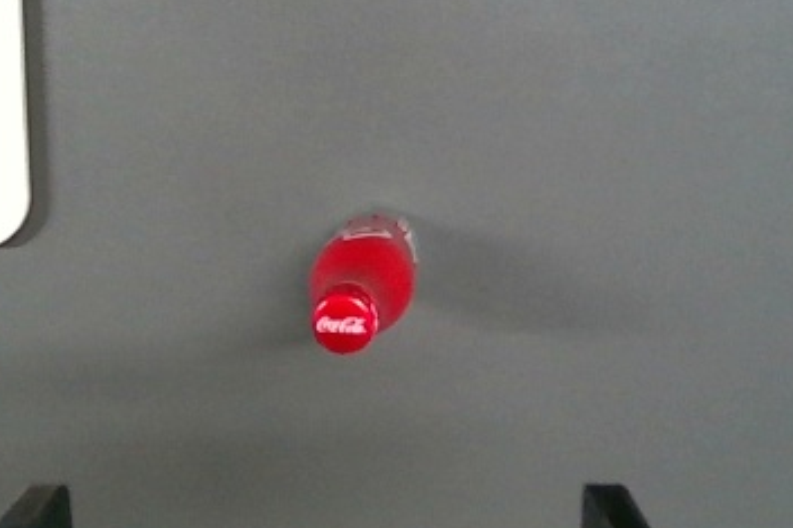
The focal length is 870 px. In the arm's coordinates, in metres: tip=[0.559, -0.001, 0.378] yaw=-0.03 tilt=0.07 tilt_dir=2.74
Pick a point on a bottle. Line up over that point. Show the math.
Bottle: pixel (365, 270)
Where the gripper would land: (399, 239)
Error right in the picture ≈ -0.013 m
Error up in the picture ≈ -0.005 m
Picture right, in the arm's axes = (cos(yaw), sin(yaw)) = (cos(-0.03), sin(-0.03)) = (1.000, -0.030)
Picture up, in the arm's axes = (-sin(yaw), cos(yaw)) = (0.030, 1.000)
Move = error right × picture right + error up × picture up = -0.013 × (1.000, -0.030) + (-0.005) × (0.030, 1.000) = (-0.013, -0.005) m
Target = tip + move = (0.559, -0.001) + (-0.013, -0.005) = (0.546, -0.006) m
Distance to move = √((-0.013)² + (-0.005)²) = 0.014 m
Lined up before moving (within 0.02 m)? 0.014 < 0.02, so yes
